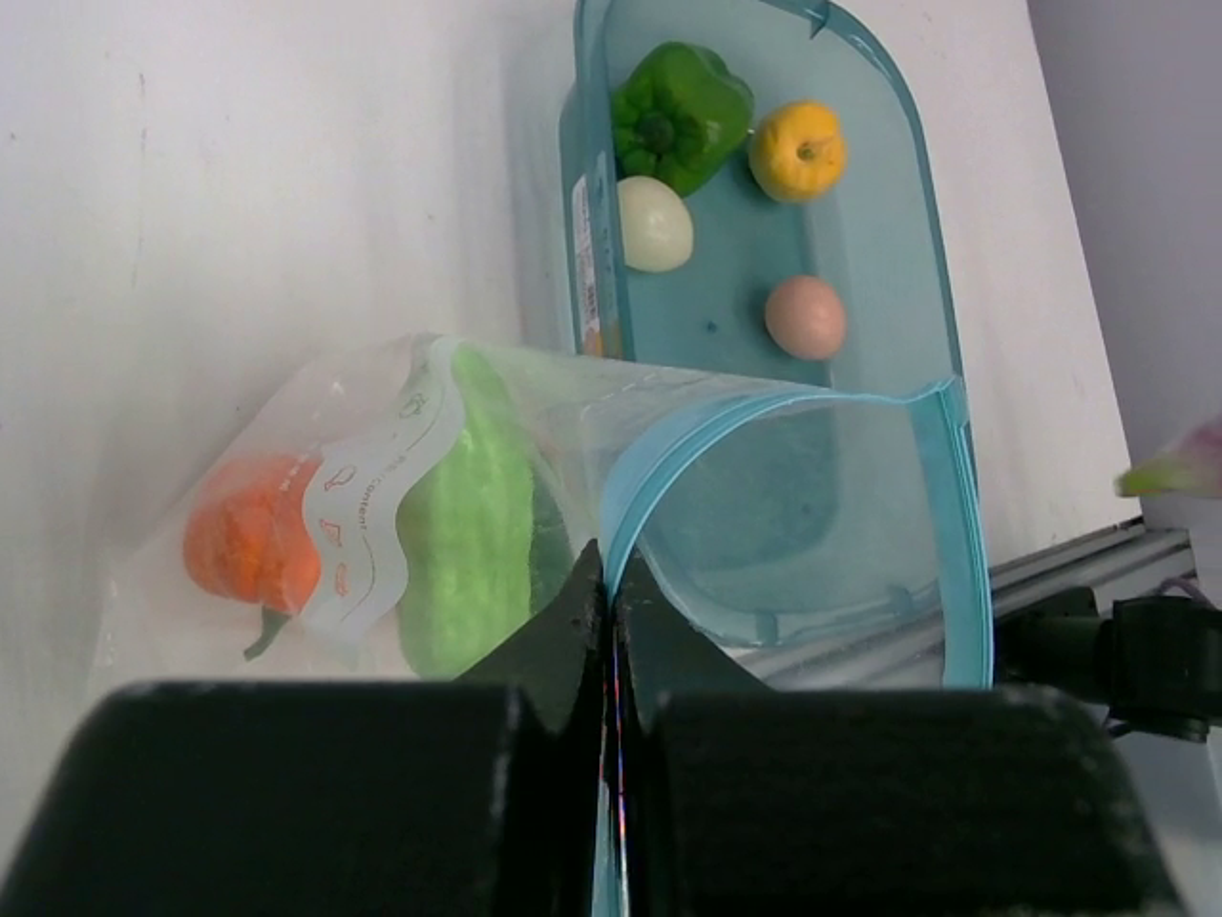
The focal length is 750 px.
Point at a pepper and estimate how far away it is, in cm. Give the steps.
Location: (680, 113)
Edge pixels: (625, 174), (724, 67)
Span in the image = sqrt((724 - 625)^2 + (174 - 67)^2) = 146 px
True span ≈ 7.7 cm
Depth = focal length * true span / span in the image = 750 * 7.7 / 146 = 39.6 cm
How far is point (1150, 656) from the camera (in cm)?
48.5
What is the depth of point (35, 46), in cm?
29.9
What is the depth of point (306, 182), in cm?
34.8
